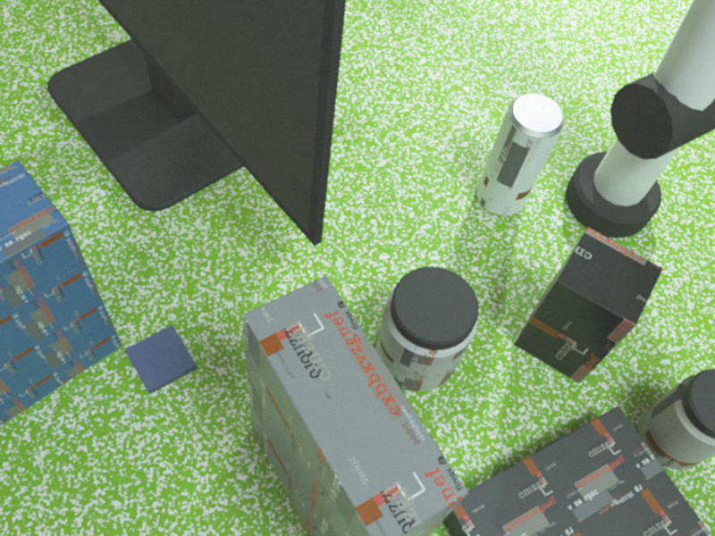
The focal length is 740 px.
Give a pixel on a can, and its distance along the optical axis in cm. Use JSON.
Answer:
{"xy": [519, 153], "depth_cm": 69.3}

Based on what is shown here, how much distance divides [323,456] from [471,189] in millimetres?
448

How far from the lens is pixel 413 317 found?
0.595m

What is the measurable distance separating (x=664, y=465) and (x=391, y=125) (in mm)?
445

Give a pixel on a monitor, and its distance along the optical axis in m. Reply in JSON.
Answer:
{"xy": [233, 86], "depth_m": 0.593}

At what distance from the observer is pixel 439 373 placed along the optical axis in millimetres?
637

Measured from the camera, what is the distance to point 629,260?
0.615 meters

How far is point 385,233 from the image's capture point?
758 millimetres

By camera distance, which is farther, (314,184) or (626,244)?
(626,244)

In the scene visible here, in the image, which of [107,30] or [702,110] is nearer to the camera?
[702,110]

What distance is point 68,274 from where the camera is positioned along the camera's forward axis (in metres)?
0.537

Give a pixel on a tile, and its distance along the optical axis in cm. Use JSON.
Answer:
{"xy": [161, 359], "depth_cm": 65.8}

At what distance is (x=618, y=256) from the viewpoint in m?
0.616

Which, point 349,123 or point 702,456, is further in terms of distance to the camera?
point 349,123

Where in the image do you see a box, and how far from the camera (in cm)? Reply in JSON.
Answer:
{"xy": [589, 305], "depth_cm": 59.9}

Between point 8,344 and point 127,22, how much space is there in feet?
1.134

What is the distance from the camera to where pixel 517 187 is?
0.735 metres

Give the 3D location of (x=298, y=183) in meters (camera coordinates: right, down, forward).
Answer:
(-0.047, -0.067, 0.592)

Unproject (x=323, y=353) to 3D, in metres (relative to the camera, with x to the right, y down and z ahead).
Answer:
(-0.021, 0.051, 0.446)

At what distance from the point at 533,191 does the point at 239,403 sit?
38.8 centimetres

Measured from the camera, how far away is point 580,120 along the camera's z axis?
2.831 ft
